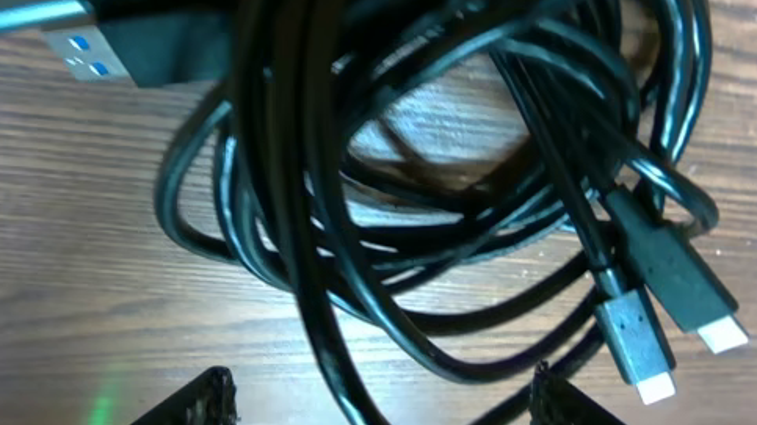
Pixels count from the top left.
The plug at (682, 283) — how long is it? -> Around 4.1 centimetres
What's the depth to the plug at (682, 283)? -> Around 10.5 centimetres
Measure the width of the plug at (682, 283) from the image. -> Around 1.2 centimetres
